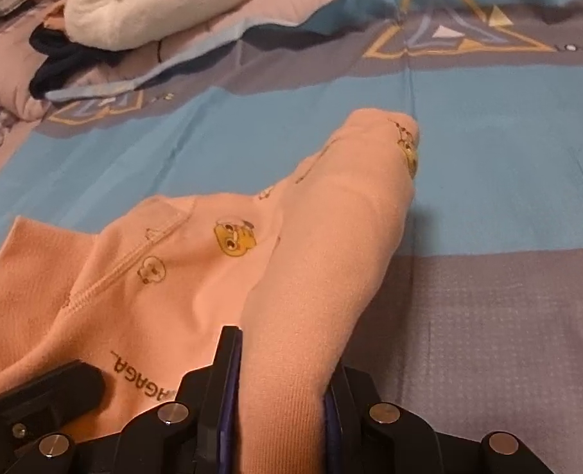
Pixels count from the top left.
Camera-wise, the spot at (x=312, y=114) or the spot at (x=58, y=42), which is closer?
Answer: The spot at (x=312, y=114).
How far would I have to move to get from the spot at (x=312, y=114) to the spot at (x=369, y=424) in a straight line?
Answer: 13.6 inches.
Does the gap between the lens and the spot at (x=540, y=431) exceed 4 inches? Answer yes or no.
Answer: Yes.
Which one's further back, the spot at (x=305, y=130) or the spot at (x=471, y=12)?
Answer: The spot at (x=471, y=12).
How far away does the spot at (x=385, y=60) sit from the point where this was shot?
Answer: 16.5 inches.
What depth does the camera see the spot at (x=369, y=424) at?
Answer: 3.0 inches.
